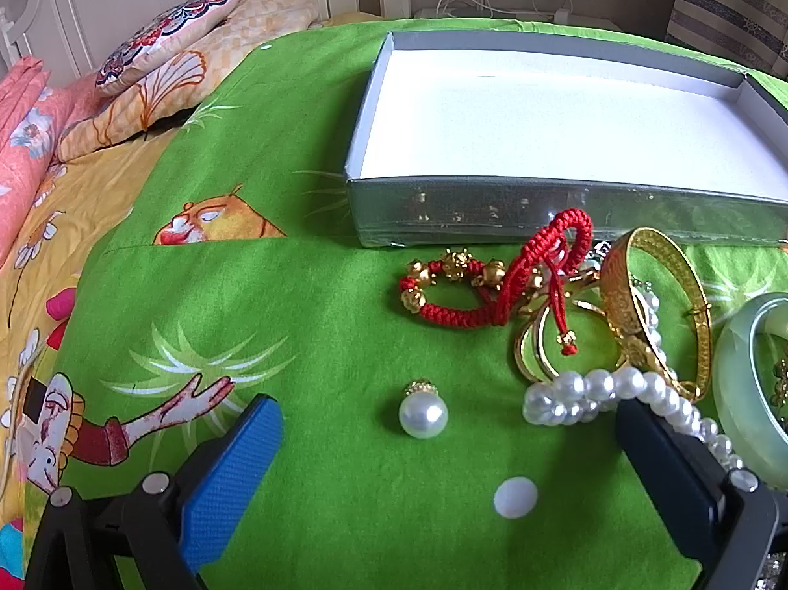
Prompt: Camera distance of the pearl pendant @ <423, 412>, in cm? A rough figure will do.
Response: 11 cm

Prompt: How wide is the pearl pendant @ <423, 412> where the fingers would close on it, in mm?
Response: 14 mm

